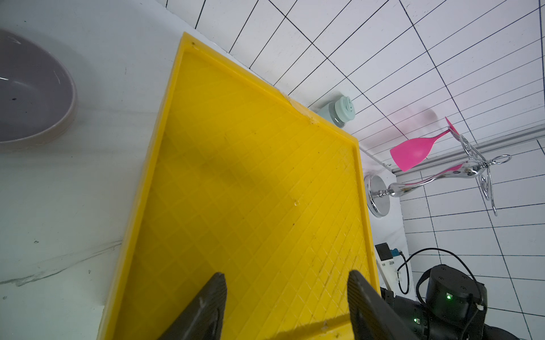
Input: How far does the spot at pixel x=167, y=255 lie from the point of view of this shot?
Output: 89mm or so.
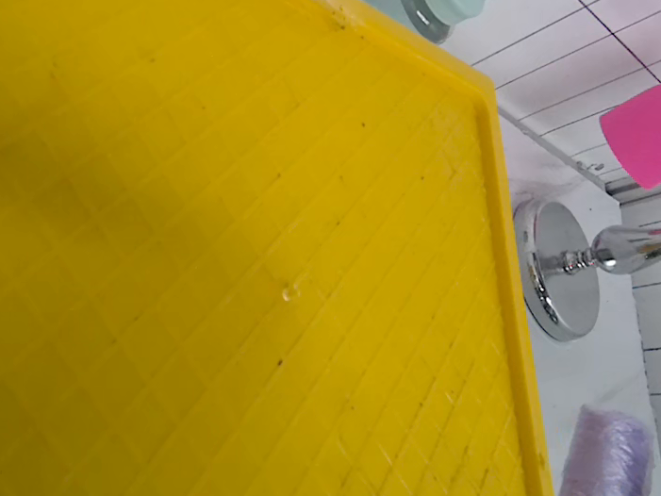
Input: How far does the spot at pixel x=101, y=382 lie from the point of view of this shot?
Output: 113mm or so.
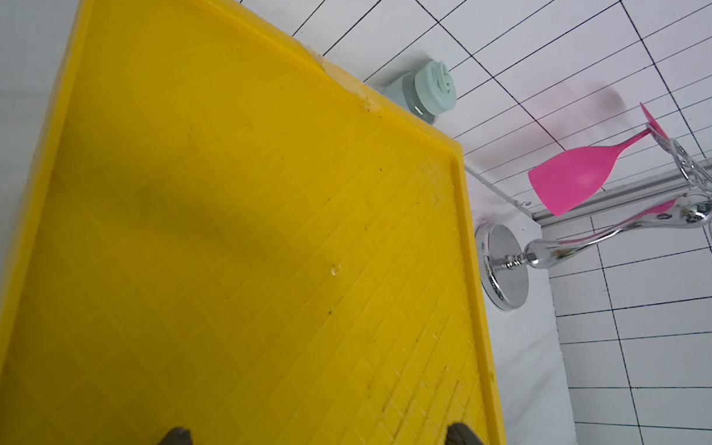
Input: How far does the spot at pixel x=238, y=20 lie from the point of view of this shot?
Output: 143mm or so.
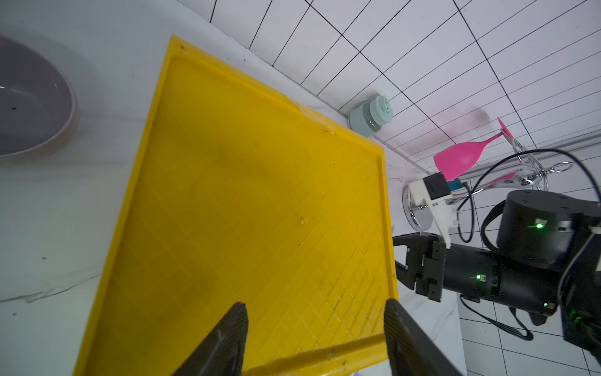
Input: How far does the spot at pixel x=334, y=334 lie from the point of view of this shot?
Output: 145mm or so.
